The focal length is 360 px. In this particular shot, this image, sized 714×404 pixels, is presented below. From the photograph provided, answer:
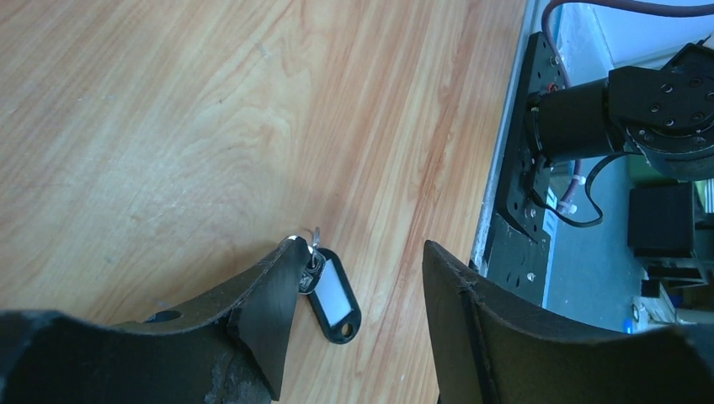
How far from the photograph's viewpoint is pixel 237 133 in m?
0.15

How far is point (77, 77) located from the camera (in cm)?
11.2

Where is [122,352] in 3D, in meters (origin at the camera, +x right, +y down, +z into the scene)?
(-0.030, 0.018, 0.045)

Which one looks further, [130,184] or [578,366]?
[130,184]

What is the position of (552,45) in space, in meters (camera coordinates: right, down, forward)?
(0.195, -0.165, 0.371)

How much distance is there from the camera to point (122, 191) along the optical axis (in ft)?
0.39

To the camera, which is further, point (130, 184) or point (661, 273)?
point (661, 273)

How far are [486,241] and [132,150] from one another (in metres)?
0.23

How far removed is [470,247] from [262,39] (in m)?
0.19

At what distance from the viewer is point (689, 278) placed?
22.67 inches

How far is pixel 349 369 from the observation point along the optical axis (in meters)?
0.18

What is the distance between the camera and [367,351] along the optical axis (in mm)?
187

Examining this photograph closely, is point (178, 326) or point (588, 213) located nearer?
point (178, 326)

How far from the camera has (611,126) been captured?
27.1 centimetres

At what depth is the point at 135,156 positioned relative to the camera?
0.12 m

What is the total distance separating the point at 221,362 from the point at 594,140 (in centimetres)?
30.7

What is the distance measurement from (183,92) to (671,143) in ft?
0.94

